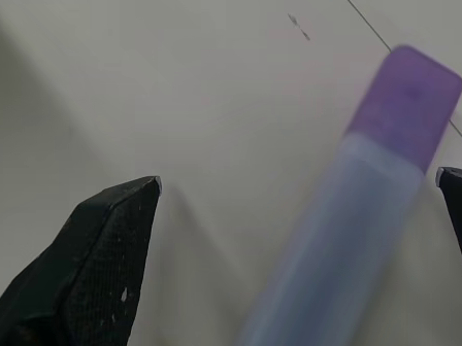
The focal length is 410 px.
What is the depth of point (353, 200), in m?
0.10
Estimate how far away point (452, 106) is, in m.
0.12
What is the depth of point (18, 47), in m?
0.12
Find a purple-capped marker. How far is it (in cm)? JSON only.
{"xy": [350, 207], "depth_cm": 10.1}
